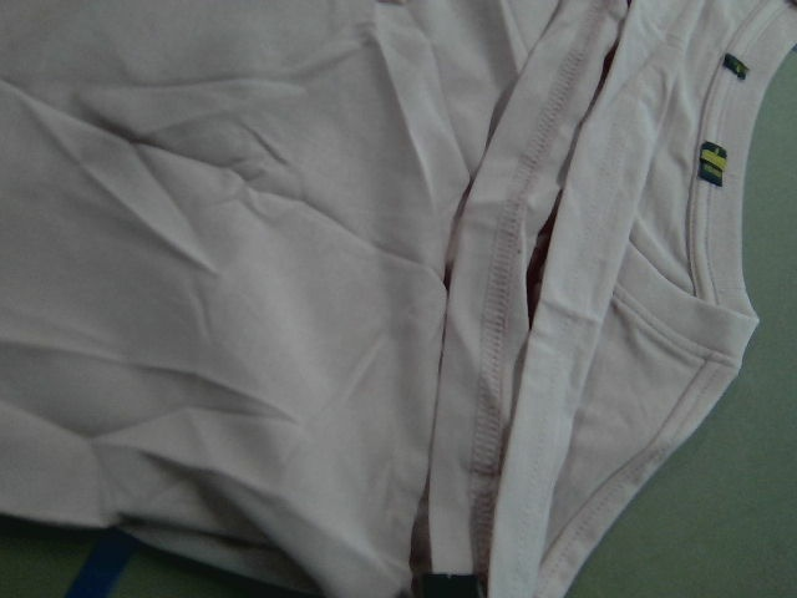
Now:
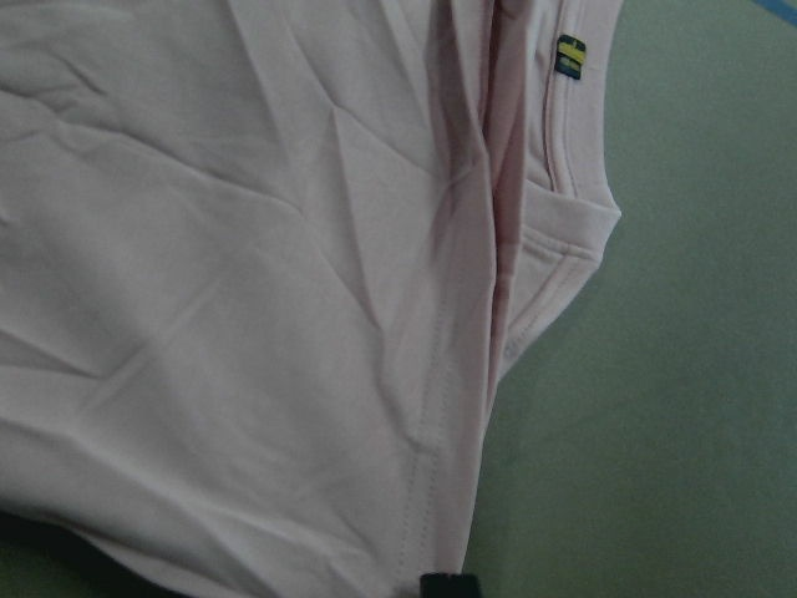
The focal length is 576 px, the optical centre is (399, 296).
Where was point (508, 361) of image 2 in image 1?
[656, 465]
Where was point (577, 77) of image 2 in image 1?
[718, 184]
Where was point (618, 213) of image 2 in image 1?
[756, 321]
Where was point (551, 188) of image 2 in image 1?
[693, 293]
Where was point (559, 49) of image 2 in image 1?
[703, 155]
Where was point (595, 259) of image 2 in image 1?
[735, 366]
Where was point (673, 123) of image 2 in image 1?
out of view
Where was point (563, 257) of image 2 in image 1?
[705, 362]
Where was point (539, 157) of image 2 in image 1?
[683, 262]
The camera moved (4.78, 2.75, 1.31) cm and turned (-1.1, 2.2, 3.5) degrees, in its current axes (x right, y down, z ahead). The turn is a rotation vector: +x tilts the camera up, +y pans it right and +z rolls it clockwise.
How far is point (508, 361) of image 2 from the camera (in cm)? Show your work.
In image 1: (656, 465)
Lens distortion: small
Without the rotation = (656, 465) rotated by (1.1, -2.2, -3.5) degrees = (638, 435)
Disparity in x = 638 − 508 = 130 px
Pixels from centre = 638 − 399 = 239 px
Depth = (focal length × move right − pixels from centre × move ahead) / disparity = (576 × 4.78 − 239 × 1.31) / 130 = (2753.28 − 313.09) / 130 = 2440.19 / 130 = 18.8 cm
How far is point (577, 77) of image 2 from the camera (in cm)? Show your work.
In image 1: (718, 184)
Lens distortion: small
Without the rotation = (718, 184) rotated by (1.1, -2.2, -3.5) degrees = (683, 157)
Disparity in x = 683 − 577 = 106 px
Pixels from centre = 683 − 399 = 284 px
Depth = (focal length × move right − pixels from centre × move ahead) / disparity = (576 × 4.78 − 284 × 1.31) / 106 = (2753.28 − 372.04) / 106 = 2381.24 / 106 = 22.5 cm
